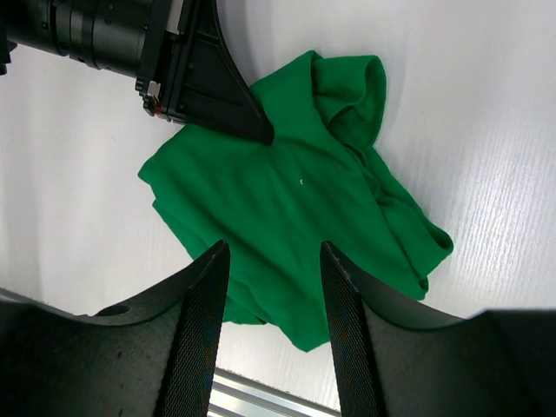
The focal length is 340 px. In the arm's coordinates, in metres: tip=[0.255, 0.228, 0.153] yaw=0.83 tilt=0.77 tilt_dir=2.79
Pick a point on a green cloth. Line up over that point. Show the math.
Green cloth: at (301, 191)
Going straight down, the gripper lands at: (329, 207)
Offset right in the image ≈ -0.021 m
Offset up in the image ≈ 0.012 m
Image right, in the arm's axes = (cos(yaw), sin(yaw)) = (cos(0.83), sin(0.83)) = (0.675, 0.738)
Image up, in the arm's axes = (-sin(yaw), cos(yaw)) = (-0.738, 0.675)
Move = offset right * image right + offset up * image up = -0.021 * (0.675, 0.738) + 0.012 * (-0.738, 0.675) = (-0.023, -0.007) m
New position = tip + move = (0.255, 0.228) + (-0.023, -0.007) = (0.232, 0.221) m
Distance to move = sqrt((-0.023)^2 + (-0.007)^2) = 0.024 m
Lined up before the move (within 0.02 m)? 0.024 >= 0.02, so no
